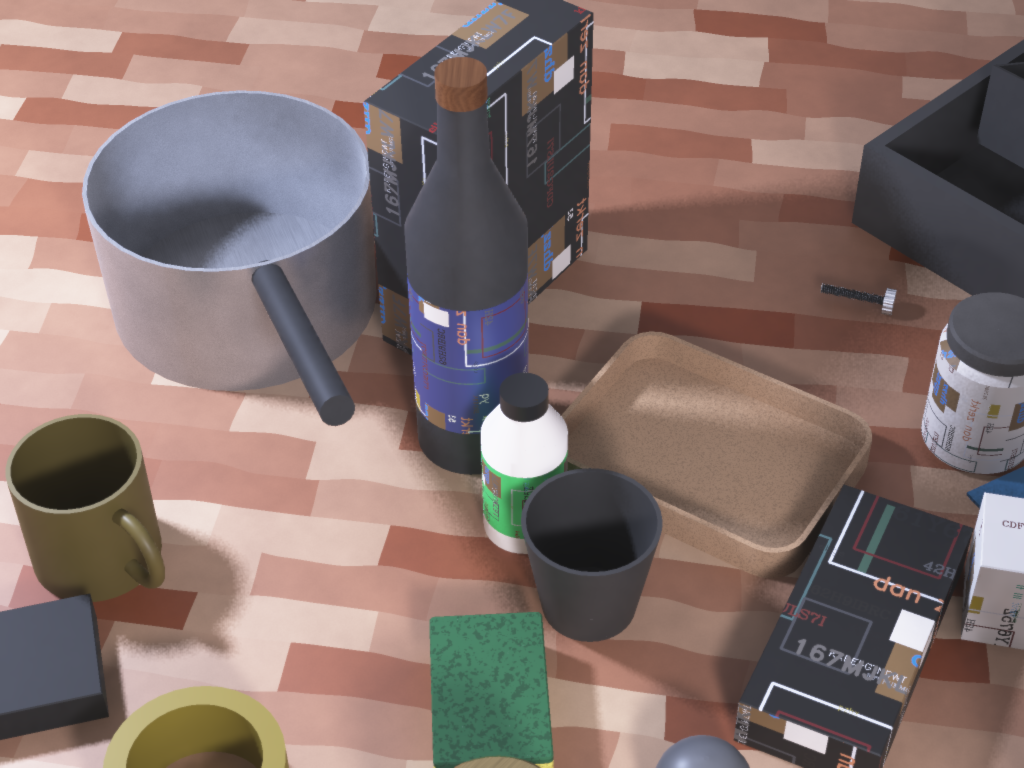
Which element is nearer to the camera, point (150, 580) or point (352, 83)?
point (150, 580)

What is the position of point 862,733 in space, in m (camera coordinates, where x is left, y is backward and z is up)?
(-0.198, -1.040, -0.198)

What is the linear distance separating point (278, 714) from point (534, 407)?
0.24 metres

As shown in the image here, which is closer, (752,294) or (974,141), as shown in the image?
(752,294)

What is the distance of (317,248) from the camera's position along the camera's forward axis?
4.039ft

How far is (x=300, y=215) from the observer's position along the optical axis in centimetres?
141.9

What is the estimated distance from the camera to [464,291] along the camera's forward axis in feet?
3.67

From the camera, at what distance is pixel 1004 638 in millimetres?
1125

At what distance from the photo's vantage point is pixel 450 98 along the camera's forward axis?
3.427 feet

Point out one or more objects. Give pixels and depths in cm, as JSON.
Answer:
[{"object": "cup", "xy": [590, 540], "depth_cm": 116.0}, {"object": "bolt", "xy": [863, 296], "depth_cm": 133.9}]

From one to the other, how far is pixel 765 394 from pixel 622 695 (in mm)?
266

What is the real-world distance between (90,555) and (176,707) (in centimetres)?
13.4

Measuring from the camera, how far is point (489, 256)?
1.10 meters

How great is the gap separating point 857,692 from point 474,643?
0.741 ft

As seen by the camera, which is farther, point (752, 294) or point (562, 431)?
point (752, 294)

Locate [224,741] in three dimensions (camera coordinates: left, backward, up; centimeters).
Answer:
(16.8, -107.3, -20.9)

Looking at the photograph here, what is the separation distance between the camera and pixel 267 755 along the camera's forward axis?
3.359 ft

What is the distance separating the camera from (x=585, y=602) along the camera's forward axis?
3.598ft
